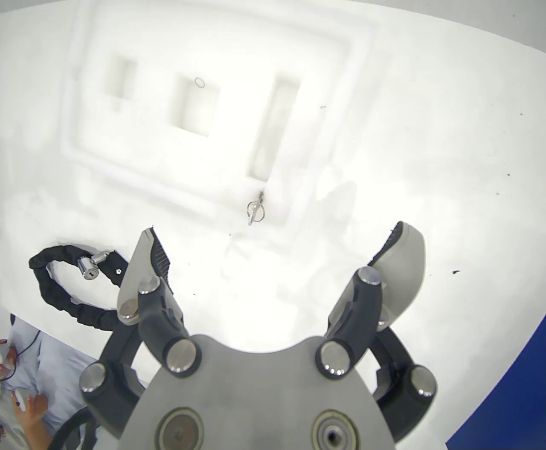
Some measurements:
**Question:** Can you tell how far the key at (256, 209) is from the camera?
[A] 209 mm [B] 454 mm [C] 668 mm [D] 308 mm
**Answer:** A

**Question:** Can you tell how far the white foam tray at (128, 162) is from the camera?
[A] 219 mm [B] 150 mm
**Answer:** A

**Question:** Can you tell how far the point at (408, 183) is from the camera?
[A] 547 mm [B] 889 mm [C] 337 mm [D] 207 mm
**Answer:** D

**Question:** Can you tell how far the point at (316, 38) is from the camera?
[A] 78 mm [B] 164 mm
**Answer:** B

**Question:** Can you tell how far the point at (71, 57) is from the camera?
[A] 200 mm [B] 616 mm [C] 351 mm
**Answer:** A

